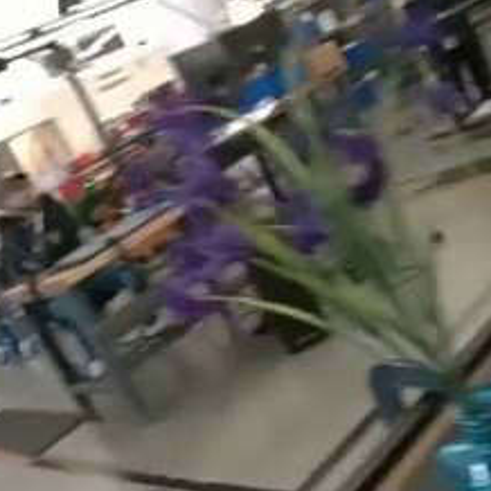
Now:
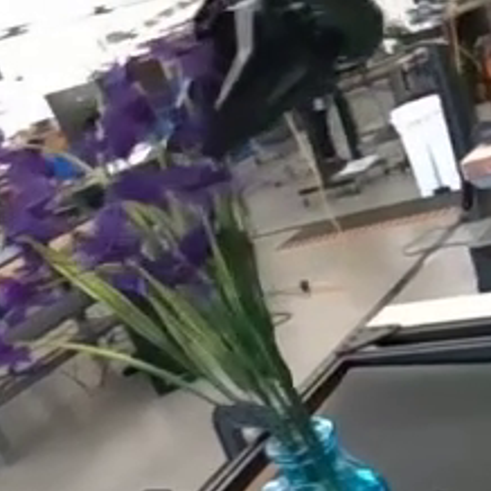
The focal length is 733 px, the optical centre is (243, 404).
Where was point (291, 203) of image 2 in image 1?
[423, 150]
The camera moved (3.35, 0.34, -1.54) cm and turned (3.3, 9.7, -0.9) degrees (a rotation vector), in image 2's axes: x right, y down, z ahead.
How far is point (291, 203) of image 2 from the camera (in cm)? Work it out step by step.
Match in image 1: (423, 150)
Lens distortion: small
Corrected for the turn = (423, 150) rotated by (-3.3, -9.7, 0.9) degrees = (297, 204)
Disparity in x = 297 − 291 = 6 px, too small to triangulate
Estimated depth ≈ 562.1 cm
